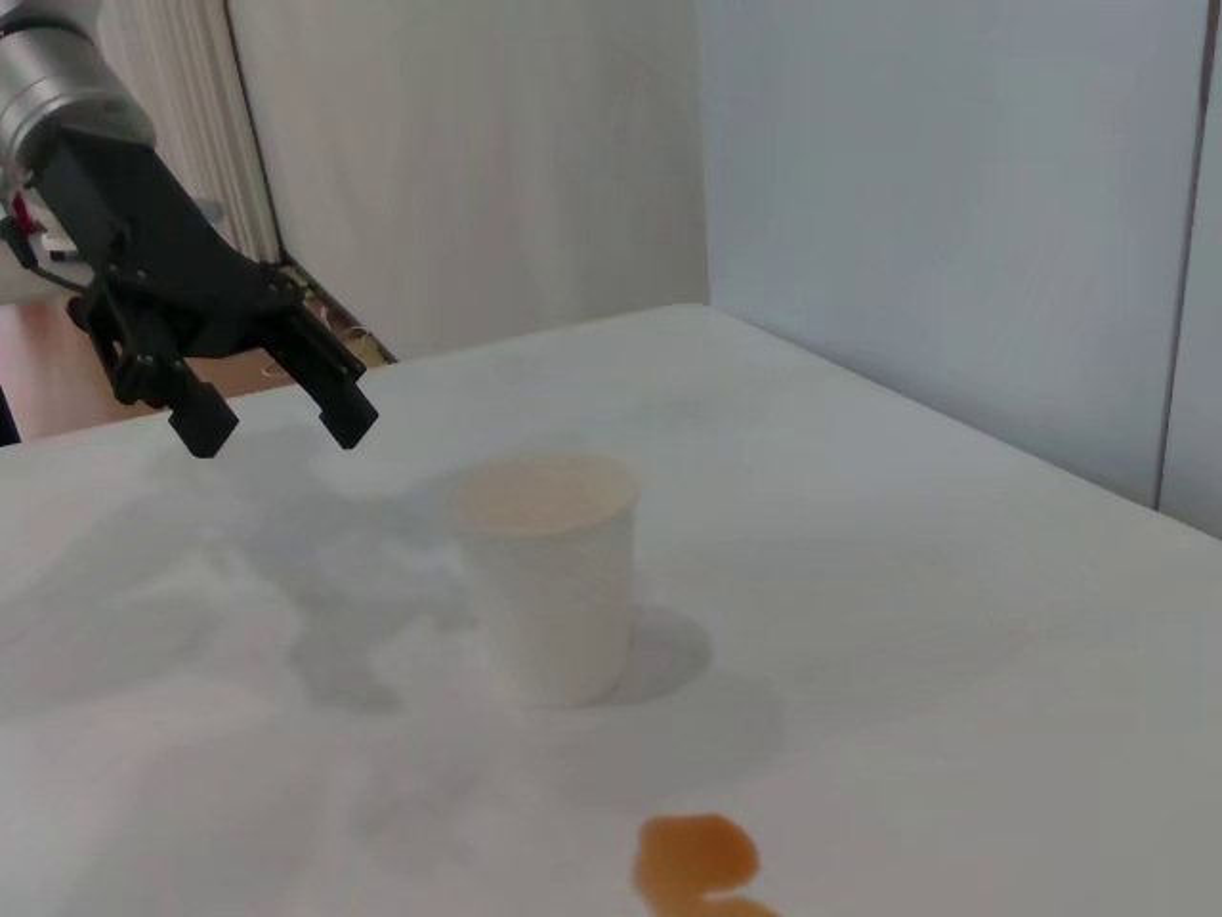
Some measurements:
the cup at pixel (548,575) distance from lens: 404 millimeters.
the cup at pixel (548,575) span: 97 millimeters.
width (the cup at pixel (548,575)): 61 millimeters.
